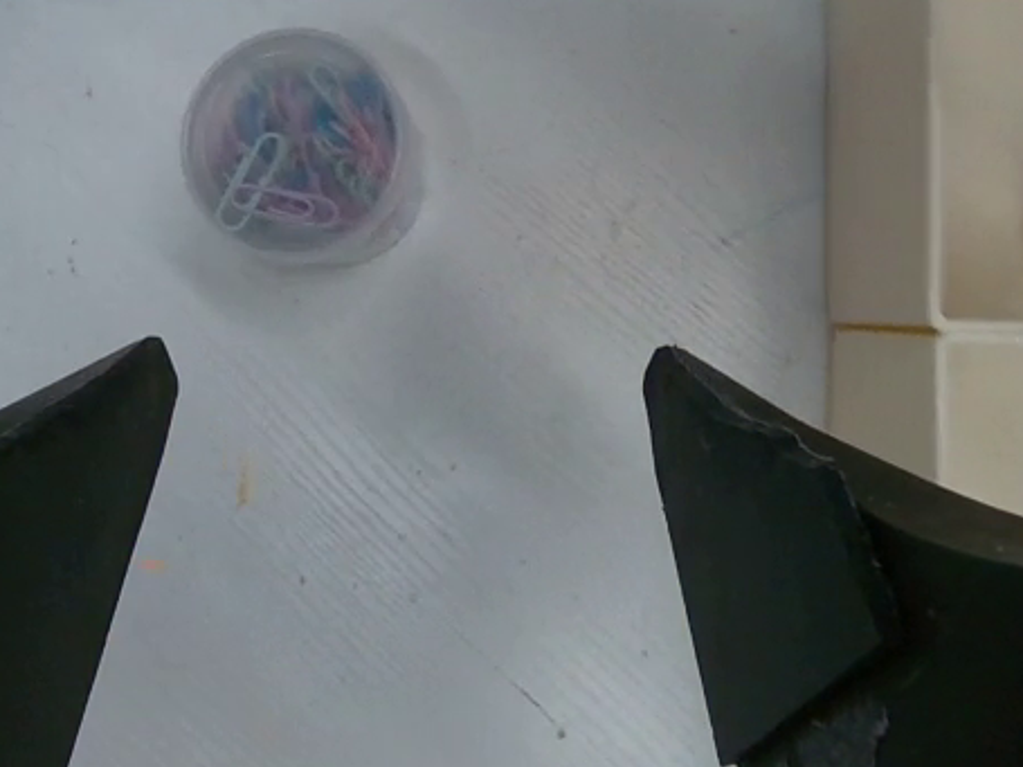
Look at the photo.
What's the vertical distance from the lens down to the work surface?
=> Approx. 10.7 in.
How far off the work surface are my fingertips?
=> Approx. 4.8 in.
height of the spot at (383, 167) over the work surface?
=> Approx. 1.6 in.
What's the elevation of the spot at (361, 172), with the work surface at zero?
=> Approx. 1.5 in.
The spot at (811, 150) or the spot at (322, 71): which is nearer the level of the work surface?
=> The spot at (811, 150).
